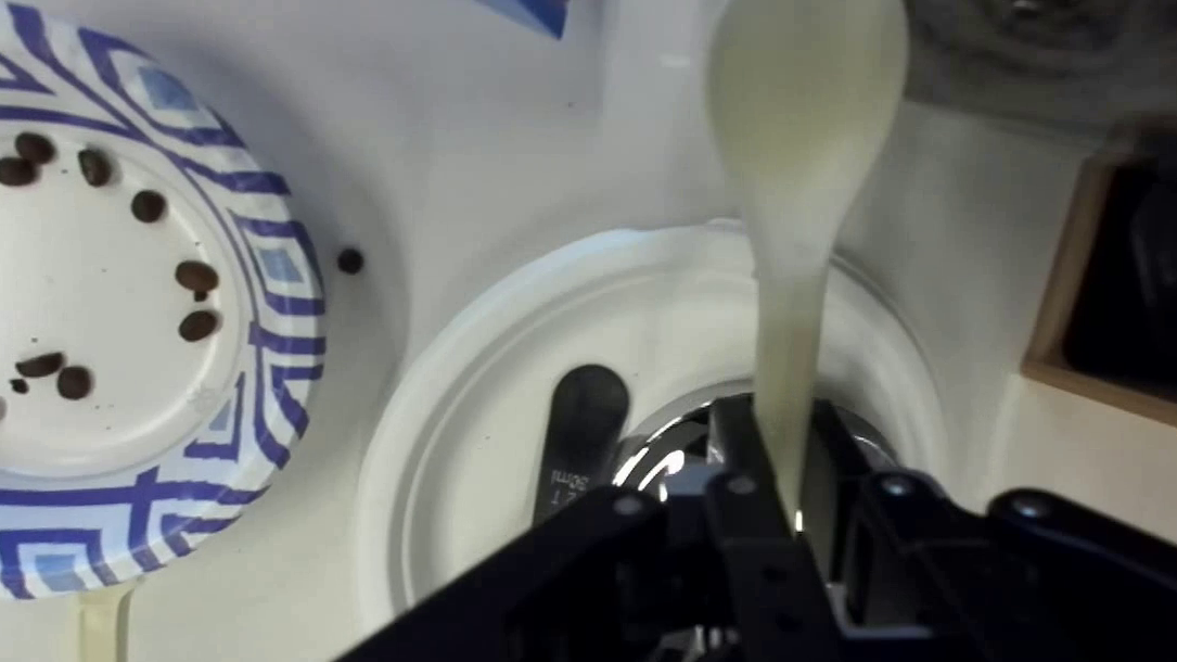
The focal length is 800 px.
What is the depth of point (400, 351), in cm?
26.0
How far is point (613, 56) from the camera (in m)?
0.26
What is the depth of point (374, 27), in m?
0.24
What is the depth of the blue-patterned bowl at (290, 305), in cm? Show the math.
Physical size ≈ 13.9 cm
Opposite edges: (125, 42), (125, 581)
Apparent size = 581 - 42 = 539 px
Distance from the camera = focal length · physical size / apparent size = 800 · 13.9 / 539 = 20.6 cm
